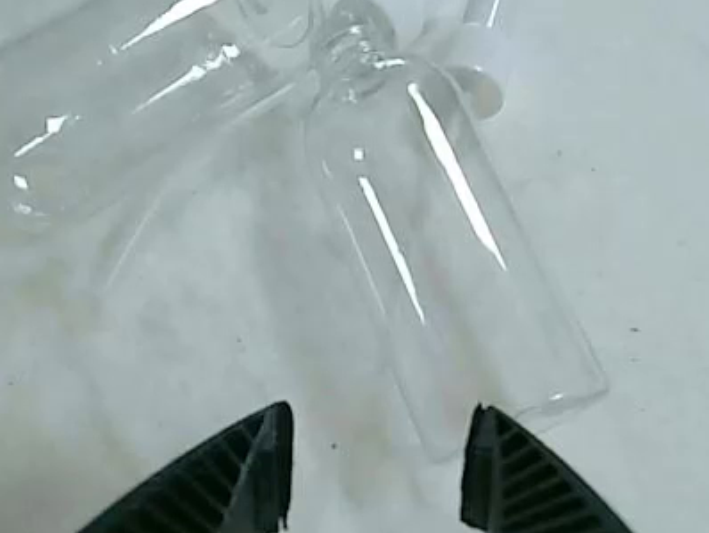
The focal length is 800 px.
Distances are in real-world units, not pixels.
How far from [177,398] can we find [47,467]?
31mm

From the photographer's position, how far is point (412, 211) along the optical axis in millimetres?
223

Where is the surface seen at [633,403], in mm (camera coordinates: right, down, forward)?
(72, 36, 208)

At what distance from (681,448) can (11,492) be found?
0.160m

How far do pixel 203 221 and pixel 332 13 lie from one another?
86 mm

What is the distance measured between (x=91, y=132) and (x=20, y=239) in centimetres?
3.7

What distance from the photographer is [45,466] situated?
0.171 metres

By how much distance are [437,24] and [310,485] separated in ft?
0.432

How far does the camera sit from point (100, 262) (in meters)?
0.198

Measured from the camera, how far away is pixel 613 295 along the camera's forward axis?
223 millimetres

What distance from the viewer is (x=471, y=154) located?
0.774ft

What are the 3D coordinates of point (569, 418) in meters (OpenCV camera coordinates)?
(0.055, 0.039, 0.203)

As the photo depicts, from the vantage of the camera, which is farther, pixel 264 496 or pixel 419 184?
pixel 419 184

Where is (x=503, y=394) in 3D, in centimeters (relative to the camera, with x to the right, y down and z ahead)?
(3.7, 3.2, 20.0)

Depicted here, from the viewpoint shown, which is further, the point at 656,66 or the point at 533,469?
the point at 656,66

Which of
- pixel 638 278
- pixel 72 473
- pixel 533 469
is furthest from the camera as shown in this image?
pixel 638 278

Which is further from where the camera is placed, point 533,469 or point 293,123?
point 293,123

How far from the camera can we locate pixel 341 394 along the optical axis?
0.192m

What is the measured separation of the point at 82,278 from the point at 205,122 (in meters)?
0.058

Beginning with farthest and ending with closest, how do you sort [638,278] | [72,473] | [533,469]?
[638,278] → [72,473] → [533,469]

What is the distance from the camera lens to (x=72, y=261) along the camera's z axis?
0.645 ft

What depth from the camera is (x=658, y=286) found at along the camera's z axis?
228 millimetres

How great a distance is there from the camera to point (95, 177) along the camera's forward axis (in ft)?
0.686
